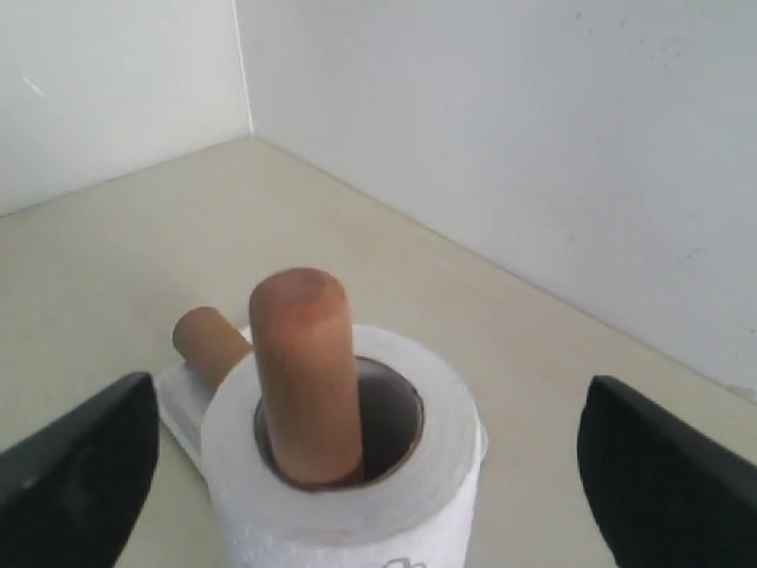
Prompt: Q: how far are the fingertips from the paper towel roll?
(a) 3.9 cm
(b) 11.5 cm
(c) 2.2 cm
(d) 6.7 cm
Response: a

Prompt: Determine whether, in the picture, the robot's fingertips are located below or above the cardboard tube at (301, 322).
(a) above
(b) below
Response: b

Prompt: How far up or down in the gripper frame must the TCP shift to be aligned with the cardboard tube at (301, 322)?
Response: 1.3 cm up

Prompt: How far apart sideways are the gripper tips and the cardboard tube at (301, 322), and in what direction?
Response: 1.6 cm to the left

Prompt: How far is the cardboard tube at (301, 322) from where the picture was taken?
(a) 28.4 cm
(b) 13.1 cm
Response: b

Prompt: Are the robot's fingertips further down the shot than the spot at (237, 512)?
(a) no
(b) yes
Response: a

